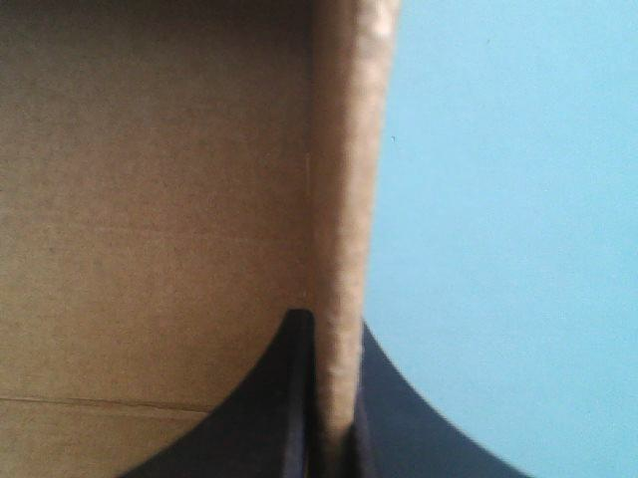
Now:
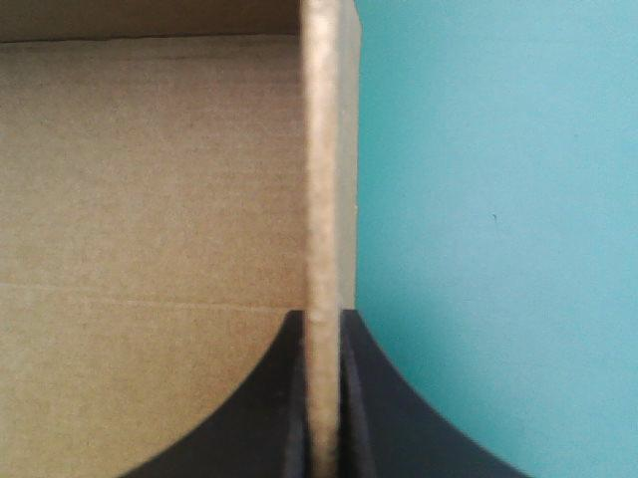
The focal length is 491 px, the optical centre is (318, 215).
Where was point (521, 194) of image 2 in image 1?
[414, 122]
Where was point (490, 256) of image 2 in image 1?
[380, 201]
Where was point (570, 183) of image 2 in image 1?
[470, 110]
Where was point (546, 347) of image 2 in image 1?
[455, 319]
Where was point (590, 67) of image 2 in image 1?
out of view
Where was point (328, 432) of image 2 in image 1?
moved
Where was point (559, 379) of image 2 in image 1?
[473, 362]
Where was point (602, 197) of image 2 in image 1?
[507, 128]
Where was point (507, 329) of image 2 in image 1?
[406, 298]
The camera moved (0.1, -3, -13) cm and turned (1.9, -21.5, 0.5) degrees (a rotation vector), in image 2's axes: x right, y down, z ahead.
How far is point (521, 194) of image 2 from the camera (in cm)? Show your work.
Same point in image 1: (414, 122)
Lens distortion: small
Without the rotation = (414, 122) rotated by (-1.9, 21.5, -0.5) degrees = (629, 123)
Disparity in x = 629 − 521 = 108 px
Pixels from centre = 629 − 318 = 311 px
Depth = (focal length × move right − pixels from centre × move ahead) / disparity = (491 × 0.1 − 311 × (-13)) / 108 = (49.1 − (-4043)) / 108 = 4092.1 / 108 = 37.9 cm
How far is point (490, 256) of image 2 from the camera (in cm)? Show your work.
Same point in image 1: (380, 201)
Lens distortion: small
Without the rotation = (380, 201) rotated by (-1.9, 21.5, -0.5) degrees = (587, 215)
Disparity in x = 587 − 490 = 97 px
Pixels from centre = 587 − 318 = 269 px
Depth = (focal length × move right − pixels from centre × move ahead) / disparity = (491 × 0.1 − 269 × (-13)) / 97 = (49.1 − (-3497)) / 97 = 3546.1 / 97 = 36.6 cm
